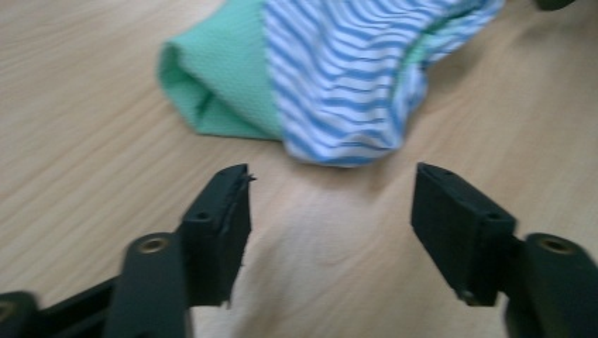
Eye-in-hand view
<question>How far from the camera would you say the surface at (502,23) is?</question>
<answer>0.201 m</answer>
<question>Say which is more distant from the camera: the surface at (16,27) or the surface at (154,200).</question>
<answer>The surface at (16,27)</answer>
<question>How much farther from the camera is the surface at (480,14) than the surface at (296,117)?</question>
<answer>0.023 m</answer>
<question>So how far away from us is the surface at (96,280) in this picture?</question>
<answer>0.126 m</answer>
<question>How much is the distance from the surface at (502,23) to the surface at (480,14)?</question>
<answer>0.047 m</answer>
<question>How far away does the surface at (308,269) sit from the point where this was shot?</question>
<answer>0.127 m</answer>
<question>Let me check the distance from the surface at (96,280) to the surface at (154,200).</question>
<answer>0.039 m</answer>
